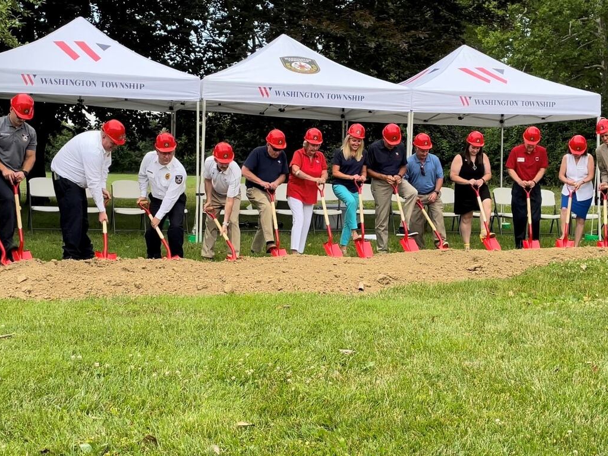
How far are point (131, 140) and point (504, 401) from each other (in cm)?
1518

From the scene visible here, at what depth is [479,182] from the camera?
9.87 meters

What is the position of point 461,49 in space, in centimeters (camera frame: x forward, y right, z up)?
(1215, 265, 301)

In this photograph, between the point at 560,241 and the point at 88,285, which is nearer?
the point at 88,285

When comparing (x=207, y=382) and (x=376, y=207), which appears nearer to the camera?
(x=207, y=382)

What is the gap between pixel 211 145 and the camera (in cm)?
2174

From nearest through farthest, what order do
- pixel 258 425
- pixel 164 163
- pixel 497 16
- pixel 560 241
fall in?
pixel 258 425 → pixel 164 163 → pixel 560 241 → pixel 497 16

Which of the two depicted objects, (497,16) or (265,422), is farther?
(497,16)

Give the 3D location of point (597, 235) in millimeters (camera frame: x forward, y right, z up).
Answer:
(12182, 4984, -132)

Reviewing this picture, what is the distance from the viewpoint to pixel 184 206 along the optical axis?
8745mm

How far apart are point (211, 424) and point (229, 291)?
338 centimetres

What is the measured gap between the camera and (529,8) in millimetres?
28499

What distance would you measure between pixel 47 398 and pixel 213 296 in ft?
9.13

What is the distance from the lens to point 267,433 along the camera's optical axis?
128 inches

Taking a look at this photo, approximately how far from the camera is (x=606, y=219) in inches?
393

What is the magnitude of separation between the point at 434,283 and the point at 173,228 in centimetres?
315

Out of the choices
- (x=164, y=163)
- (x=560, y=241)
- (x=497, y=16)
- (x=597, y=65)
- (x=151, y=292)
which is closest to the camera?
(x=151, y=292)

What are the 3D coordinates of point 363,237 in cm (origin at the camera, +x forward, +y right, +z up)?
(908, 74, -12)

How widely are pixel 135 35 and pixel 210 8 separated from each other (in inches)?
81.4

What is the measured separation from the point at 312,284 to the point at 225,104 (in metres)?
6.35

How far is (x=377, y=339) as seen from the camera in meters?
4.82

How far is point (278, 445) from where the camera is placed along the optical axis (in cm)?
315

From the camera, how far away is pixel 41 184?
12459 mm
